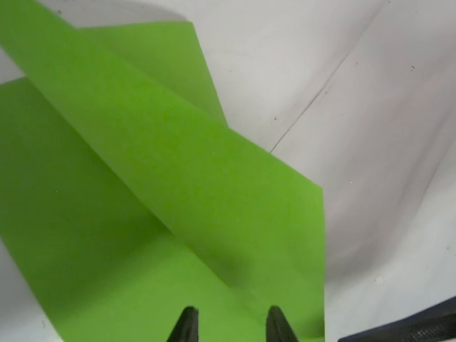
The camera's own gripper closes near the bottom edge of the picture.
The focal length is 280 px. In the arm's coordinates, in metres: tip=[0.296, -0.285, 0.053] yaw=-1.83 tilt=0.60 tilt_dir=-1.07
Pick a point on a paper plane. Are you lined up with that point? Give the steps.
Paper plane: at (113, 181)
Where the gripper would land if lowered straight down: (187, 274)
Error right in the image ≈ -0.031 m
Error up in the image ≈ 0.043 m
Image right, in the arm's axes = (cos(yaw), sin(yaw)) = (cos(-1.83), sin(-1.83)) = (-0.256, -0.967)
Image up, in the arm's axes = (-sin(yaw), cos(yaw)) = (0.967, -0.256)
Move = error right × image right + error up × image up = -0.031 × (-0.256, -0.967) + 0.043 × (0.967, -0.256) = (0.050, 0.019) m
Goal = tip + move = (0.296, -0.285) + (0.050, 0.019) = (0.346, -0.266) m
Length of the move = √(0.050² + 0.019²) = 0.053 m
Lined up (within 0.02 m)? 0.053 ≥ 0.02, so no
